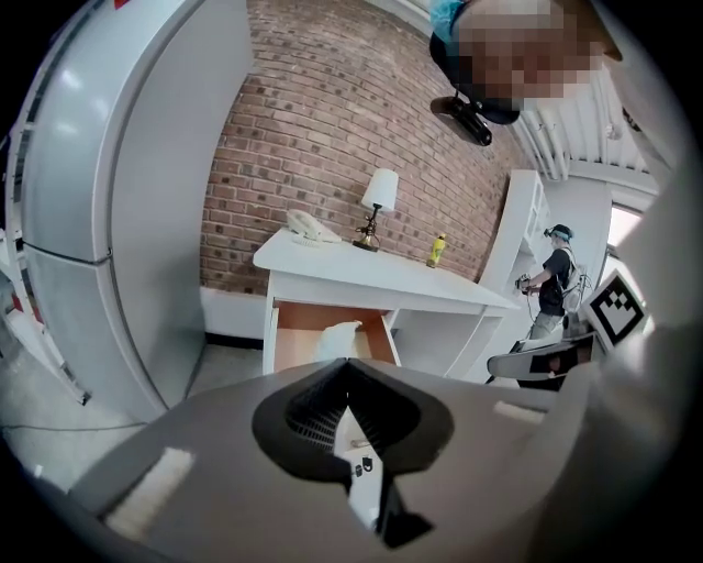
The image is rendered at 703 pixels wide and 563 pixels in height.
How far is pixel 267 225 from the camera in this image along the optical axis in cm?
72.9

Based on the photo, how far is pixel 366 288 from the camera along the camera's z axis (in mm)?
362

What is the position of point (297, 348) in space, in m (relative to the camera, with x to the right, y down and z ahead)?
(-0.128, 0.183, 0.395)

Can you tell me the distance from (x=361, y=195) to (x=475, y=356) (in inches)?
46.28

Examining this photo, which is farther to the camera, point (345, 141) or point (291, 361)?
point (345, 141)

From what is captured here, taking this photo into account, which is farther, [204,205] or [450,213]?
[450,213]

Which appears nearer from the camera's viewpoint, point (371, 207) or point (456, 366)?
point (371, 207)

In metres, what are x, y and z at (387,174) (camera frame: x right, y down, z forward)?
(0.181, -0.460, 0.659)

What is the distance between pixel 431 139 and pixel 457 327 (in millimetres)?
1117

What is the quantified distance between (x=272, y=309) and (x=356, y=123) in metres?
0.93

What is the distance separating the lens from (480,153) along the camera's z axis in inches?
36.44

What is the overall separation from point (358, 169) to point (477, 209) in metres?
1.09

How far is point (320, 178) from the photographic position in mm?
721

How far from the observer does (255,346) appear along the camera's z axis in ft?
2.93

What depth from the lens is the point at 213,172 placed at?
1.804 feet

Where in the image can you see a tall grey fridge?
[111,198]

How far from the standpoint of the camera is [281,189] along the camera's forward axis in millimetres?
688

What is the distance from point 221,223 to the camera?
65.0 centimetres
